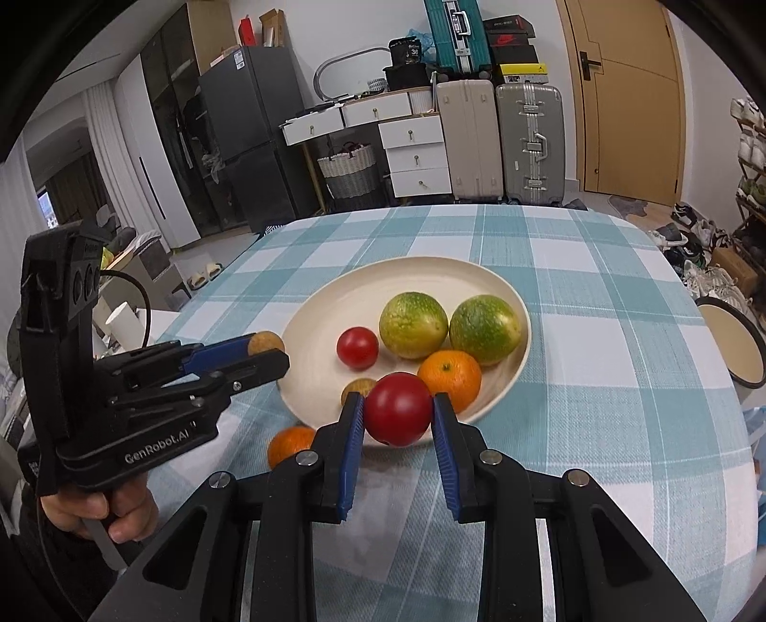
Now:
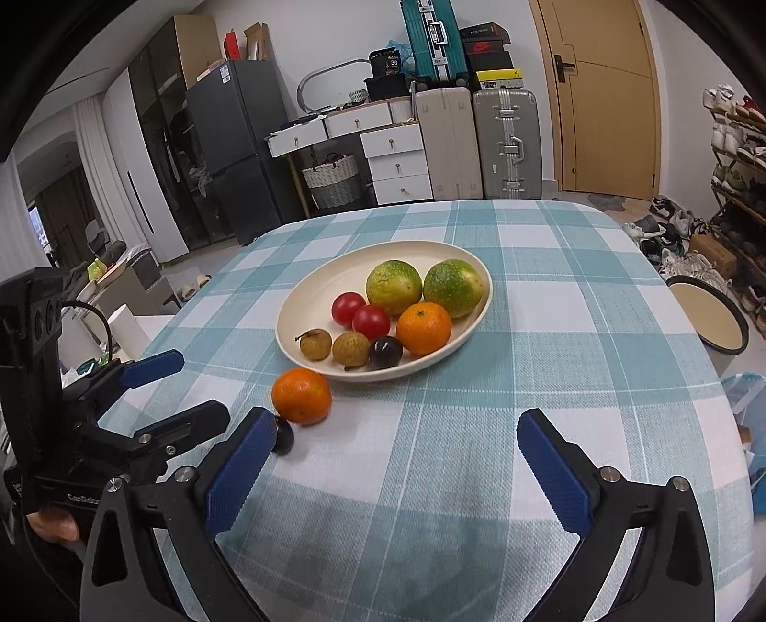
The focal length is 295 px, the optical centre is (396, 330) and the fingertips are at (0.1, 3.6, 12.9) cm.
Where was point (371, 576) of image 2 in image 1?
out of view
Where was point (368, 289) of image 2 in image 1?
[382, 329]
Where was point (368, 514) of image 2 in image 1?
[375, 593]
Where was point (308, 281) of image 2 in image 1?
[315, 299]
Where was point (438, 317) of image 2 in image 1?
[468, 372]
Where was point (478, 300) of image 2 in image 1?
[514, 348]
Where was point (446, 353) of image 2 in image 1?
[476, 419]
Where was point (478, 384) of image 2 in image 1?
[507, 452]
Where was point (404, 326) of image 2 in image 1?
[426, 381]
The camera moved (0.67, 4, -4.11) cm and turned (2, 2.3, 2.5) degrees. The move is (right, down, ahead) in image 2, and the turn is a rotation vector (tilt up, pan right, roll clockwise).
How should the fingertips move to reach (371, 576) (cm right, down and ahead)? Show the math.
In image 1: out of view, so can't triangulate
Depth: about 11.8 cm
Right of the camera: about -1.4 cm
Down from the camera: about 13.4 cm
From the fingertips = (right, down, depth) - fingertips = (-1.4, 13.4, 11.8) - (0.1, 3.6, 12.9) = (-1.5, 9.8, -1.1) cm
Would closing now pinch that exact spot? no
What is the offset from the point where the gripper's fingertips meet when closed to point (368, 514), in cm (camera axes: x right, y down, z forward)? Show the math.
In image 1: (375, 593)
Lens distortion: too large to triangulate
Depth: about 14.8 cm
Right of the camera: about -1.7 cm
Down from the camera: about 10.8 cm
From the fingertips = (right, down, depth) - fingertips = (-1.7, 10.8, 14.8) - (0.1, 3.6, 12.9) = (-1.8, 7.2, 1.9) cm
Would closing now pinch that exact spot? no
